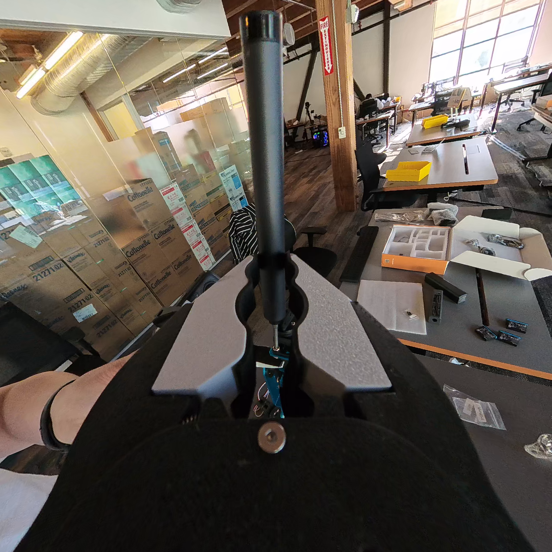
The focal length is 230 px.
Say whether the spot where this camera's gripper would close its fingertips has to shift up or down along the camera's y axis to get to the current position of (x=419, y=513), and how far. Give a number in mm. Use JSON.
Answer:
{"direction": "down", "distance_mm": 54}

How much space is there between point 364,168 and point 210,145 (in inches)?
77.95

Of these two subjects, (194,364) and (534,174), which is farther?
(534,174)

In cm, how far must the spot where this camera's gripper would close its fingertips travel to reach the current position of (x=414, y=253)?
127.1

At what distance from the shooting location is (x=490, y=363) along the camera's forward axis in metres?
0.788

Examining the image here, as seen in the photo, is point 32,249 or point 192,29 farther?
point 192,29

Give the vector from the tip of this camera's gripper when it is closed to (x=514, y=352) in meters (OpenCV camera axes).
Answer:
(0.807, 0.273, 0.629)

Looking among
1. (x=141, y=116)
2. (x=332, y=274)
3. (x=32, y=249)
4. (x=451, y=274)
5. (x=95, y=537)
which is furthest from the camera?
(x=141, y=116)

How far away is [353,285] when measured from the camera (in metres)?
1.231

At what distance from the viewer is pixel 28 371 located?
1.552 meters

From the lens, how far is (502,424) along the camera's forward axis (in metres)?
0.373

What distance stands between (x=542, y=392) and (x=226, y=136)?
375.6 cm

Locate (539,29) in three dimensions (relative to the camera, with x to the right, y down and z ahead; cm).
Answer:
(534.2, -498.6, 469.0)

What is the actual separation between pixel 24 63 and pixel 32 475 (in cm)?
528.8

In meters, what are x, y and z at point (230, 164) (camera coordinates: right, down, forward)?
(-0.662, -1.628, 3.384)

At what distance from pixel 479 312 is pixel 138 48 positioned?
434.5 centimetres

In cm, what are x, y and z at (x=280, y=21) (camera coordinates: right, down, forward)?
(0.2, -9.5, 8.6)

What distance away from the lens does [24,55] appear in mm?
3124

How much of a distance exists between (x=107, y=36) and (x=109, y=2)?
0.922m

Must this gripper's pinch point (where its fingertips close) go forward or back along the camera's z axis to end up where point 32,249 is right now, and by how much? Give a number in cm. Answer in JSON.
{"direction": "forward", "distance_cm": 157.5}

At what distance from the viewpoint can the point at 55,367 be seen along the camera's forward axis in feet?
5.514

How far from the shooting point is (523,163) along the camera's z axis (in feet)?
11.092

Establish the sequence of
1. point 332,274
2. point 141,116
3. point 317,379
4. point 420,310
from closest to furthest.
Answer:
point 317,379 < point 420,310 < point 332,274 < point 141,116

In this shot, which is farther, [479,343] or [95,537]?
[479,343]

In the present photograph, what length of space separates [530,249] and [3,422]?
1692mm

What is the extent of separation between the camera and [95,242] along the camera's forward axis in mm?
2068

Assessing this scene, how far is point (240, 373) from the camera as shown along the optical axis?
0.071 m
